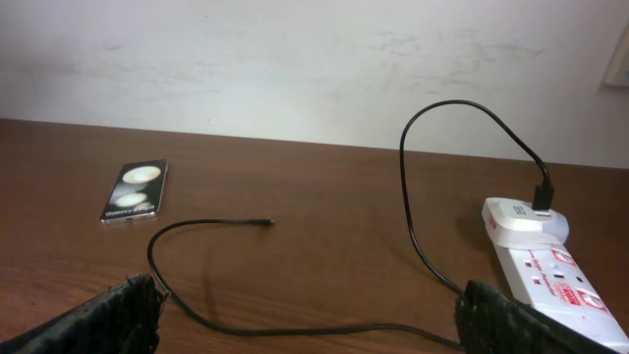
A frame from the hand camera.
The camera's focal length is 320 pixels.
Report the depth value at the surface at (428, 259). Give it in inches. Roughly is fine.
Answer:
Approx. 14 inches.
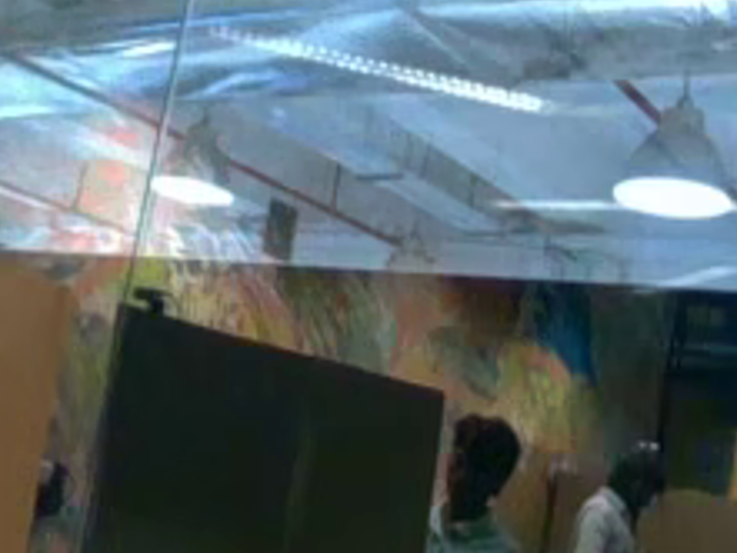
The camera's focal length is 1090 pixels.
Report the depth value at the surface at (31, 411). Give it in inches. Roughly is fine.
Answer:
Approx. 50 inches.
